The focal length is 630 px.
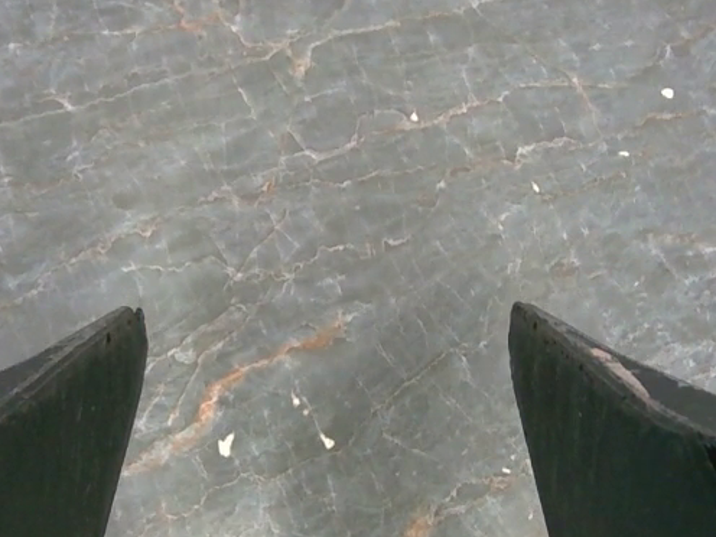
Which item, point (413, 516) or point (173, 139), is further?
point (173, 139)

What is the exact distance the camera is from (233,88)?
356 mm

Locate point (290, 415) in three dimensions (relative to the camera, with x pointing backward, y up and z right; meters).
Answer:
(-0.301, -0.070, -0.033)

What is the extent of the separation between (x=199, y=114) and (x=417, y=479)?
22.6 centimetres

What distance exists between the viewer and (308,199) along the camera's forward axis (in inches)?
13.28

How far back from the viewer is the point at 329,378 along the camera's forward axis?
308 mm

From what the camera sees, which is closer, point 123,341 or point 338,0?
point 123,341

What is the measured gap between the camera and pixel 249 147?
344 mm

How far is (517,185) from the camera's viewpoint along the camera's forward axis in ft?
1.150

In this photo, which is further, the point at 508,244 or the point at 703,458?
the point at 508,244

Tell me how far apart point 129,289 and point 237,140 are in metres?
0.101

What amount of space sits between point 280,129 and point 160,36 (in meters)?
0.096

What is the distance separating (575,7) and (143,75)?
0.892 ft

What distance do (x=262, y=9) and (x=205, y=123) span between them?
0.087 meters

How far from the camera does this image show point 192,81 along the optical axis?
355 mm

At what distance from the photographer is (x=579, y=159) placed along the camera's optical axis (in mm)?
359

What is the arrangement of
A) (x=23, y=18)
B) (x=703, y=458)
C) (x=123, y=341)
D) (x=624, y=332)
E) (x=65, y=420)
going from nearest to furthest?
1. (x=703, y=458)
2. (x=65, y=420)
3. (x=123, y=341)
4. (x=624, y=332)
5. (x=23, y=18)

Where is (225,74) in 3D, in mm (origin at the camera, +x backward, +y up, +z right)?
(-359, 114, -78)

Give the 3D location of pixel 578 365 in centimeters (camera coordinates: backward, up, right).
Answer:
(-10.9, -1.7, 3.8)

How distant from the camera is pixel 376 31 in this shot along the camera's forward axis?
0.377 m

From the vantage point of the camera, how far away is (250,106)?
35.3 centimetres

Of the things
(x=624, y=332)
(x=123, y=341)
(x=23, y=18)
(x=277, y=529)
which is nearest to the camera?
(x=123, y=341)

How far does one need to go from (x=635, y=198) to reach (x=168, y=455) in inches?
11.10
